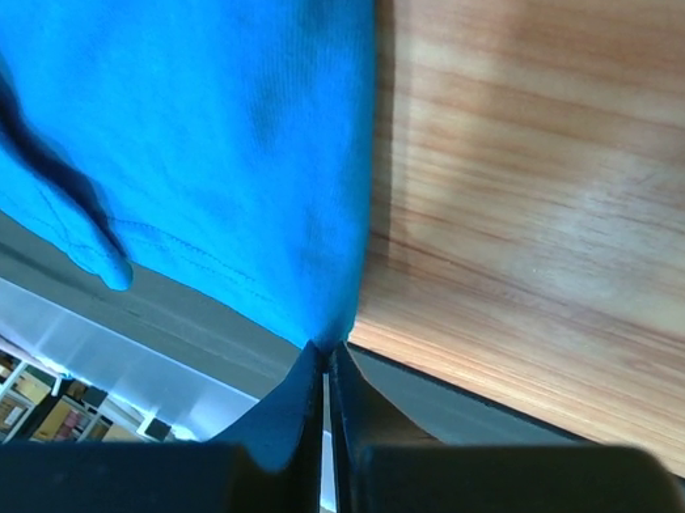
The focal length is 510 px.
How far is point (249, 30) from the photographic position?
0.08 m

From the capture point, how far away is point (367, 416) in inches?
3.32

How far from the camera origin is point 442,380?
0.557 ft

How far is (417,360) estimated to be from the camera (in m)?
0.17

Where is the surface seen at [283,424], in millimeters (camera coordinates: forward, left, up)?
(81, 10, -27)

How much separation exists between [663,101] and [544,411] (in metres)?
0.11

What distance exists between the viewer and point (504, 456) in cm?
3.4

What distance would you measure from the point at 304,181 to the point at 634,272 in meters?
0.06

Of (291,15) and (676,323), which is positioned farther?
(676,323)

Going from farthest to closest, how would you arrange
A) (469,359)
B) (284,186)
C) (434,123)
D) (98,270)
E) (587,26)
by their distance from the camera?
(98,270) → (469,359) → (284,186) → (434,123) → (587,26)

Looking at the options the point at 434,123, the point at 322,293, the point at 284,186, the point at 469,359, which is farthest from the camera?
the point at 469,359

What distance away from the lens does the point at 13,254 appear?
0.913 ft

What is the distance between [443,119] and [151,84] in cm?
5.8

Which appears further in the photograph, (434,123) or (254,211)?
(254,211)

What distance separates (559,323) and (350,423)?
0.192 ft

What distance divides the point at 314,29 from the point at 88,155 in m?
0.09

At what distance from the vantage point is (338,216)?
0.11 meters

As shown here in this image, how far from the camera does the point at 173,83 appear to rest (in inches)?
3.82

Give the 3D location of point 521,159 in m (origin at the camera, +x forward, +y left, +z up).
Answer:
(0.082, -0.029, 0.016)

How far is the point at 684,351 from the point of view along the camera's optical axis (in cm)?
10.2

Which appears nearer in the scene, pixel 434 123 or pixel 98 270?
pixel 434 123

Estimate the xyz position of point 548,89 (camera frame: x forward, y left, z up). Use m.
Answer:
(0.071, -0.028, 0.023)

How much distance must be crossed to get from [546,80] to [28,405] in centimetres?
385.1
